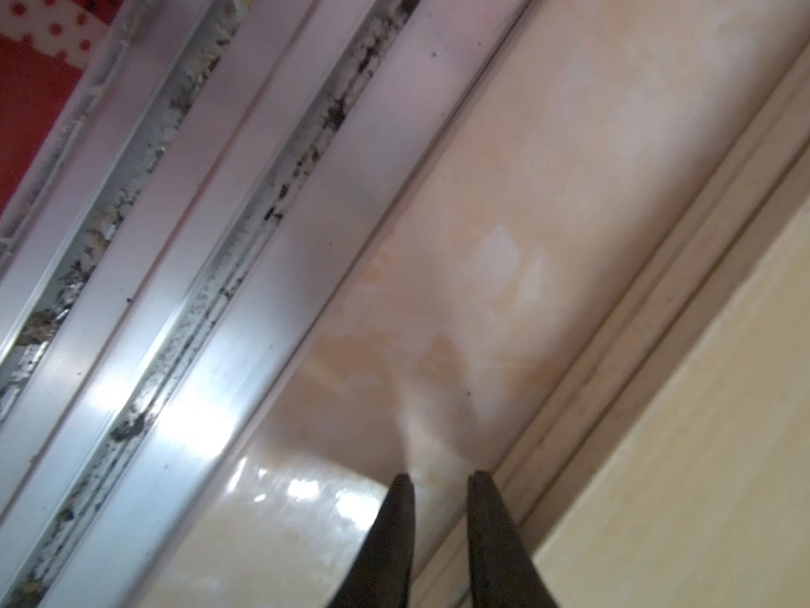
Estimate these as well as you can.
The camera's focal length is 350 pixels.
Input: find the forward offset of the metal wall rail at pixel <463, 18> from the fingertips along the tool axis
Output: About 4.5 centimetres along the axis.
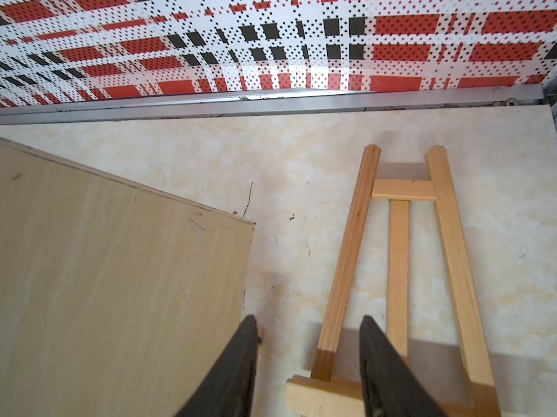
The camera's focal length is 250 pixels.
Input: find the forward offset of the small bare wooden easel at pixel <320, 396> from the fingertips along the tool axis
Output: About 5.1 centimetres along the axis.
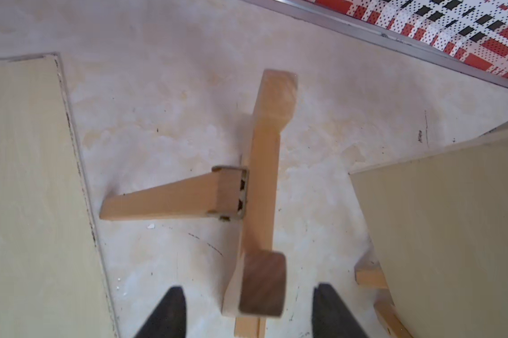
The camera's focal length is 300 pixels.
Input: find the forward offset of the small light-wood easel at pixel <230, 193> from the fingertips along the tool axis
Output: About 5.1 centimetres along the axis.
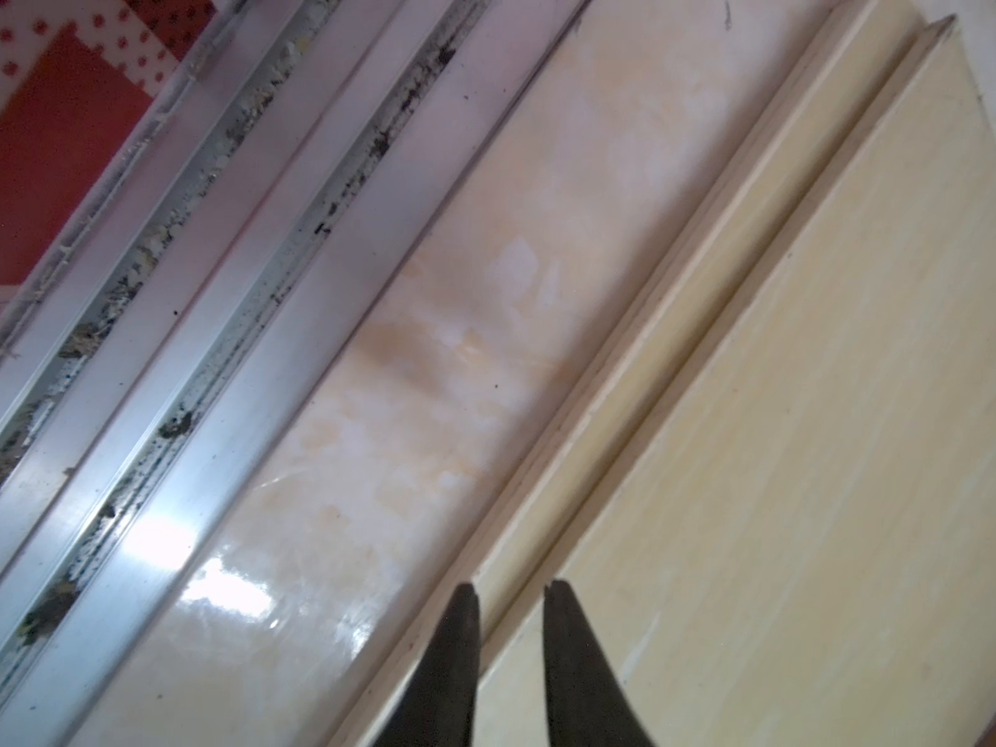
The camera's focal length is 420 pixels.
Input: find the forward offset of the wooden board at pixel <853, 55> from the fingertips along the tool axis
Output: About 11.5 centimetres along the axis.
